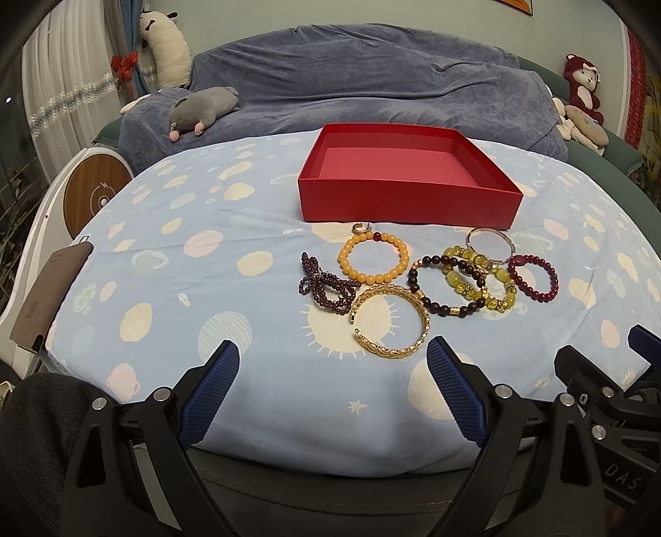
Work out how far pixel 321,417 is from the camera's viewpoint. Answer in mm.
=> About 133 millimetres.
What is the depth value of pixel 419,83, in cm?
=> About 102.1 centimetres.
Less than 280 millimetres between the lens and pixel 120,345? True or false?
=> True.
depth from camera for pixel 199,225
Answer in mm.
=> About 285 millimetres.
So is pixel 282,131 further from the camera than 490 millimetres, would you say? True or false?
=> True.
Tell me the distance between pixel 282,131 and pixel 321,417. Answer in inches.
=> About 39.0 inches.
